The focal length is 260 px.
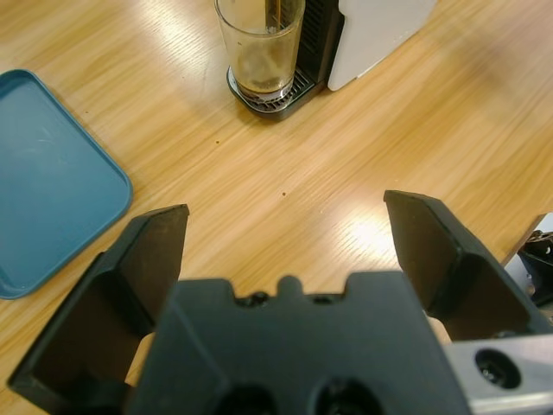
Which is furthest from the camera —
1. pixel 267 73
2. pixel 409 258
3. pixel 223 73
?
pixel 223 73

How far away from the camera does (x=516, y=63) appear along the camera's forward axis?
0.340 metres

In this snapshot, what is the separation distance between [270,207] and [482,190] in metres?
0.246

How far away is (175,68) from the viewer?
1.025 ft

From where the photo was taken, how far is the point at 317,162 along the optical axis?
0.294m

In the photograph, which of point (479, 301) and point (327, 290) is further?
point (327, 290)

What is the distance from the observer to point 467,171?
0.986ft

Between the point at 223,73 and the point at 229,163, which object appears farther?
the point at 223,73

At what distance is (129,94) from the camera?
11.89 inches

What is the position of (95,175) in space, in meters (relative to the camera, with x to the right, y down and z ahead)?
(-0.204, -0.053, 0.278)

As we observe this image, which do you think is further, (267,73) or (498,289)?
(267,73)

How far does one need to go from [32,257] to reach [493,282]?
36.6 cm

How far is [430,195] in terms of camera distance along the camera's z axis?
11.48 inches

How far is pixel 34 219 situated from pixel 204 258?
0.184m

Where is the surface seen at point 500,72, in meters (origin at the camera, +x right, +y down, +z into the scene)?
(0.293, -0.204, 0.335)

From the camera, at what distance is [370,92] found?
0.317m

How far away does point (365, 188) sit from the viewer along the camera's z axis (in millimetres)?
290

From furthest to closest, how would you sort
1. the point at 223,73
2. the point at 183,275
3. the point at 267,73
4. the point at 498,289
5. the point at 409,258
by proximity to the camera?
1. the point at 223,73
2. the point at 183,275
3. the point at 267,73
4. the point at 409,258
5. the point at 498,289

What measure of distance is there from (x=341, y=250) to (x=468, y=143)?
0.207 metres

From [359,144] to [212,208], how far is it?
185 millimetres

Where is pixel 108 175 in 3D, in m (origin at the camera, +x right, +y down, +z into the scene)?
(-0.189, -0.052, 0.278)

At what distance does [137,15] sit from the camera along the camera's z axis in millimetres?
327

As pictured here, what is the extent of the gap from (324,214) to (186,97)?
0.215 m
